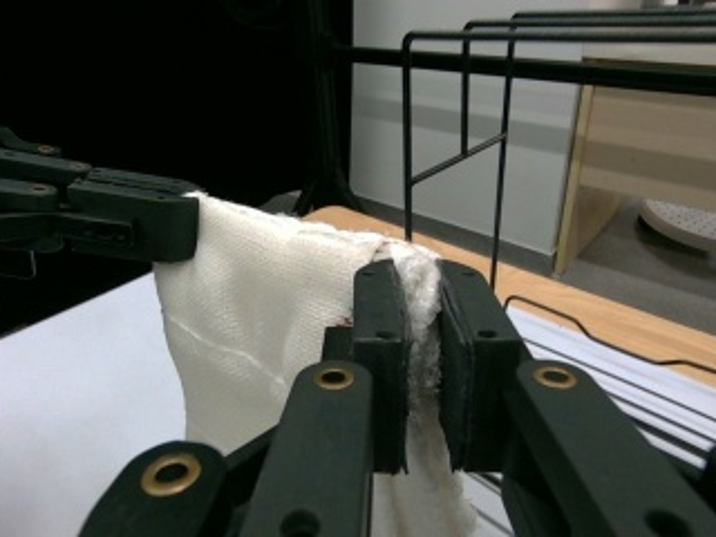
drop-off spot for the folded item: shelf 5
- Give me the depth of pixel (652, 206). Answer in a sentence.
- Judging by eye, pixel (652, 206) is 1.70 m from the camera.
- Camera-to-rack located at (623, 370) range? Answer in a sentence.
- The estimated depth of the rack located at (623, 370) from the camera is 0.39 m.
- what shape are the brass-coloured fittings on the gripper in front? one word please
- round
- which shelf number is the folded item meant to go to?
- shelf 5
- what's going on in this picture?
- two black robot grippers are holding up a white cloth above a table, with a black wire rack behind it.
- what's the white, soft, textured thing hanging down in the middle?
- a white cloth
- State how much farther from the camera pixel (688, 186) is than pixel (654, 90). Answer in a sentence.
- The extra depth of pixel (688, 186) over pixel (654, 90) is 0.34 m.
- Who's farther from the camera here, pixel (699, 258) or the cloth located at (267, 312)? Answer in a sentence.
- Ranking pixel (699, 258) and the cloth located at (267, 312) by depth, the farther comes out as pixel (699, 258).
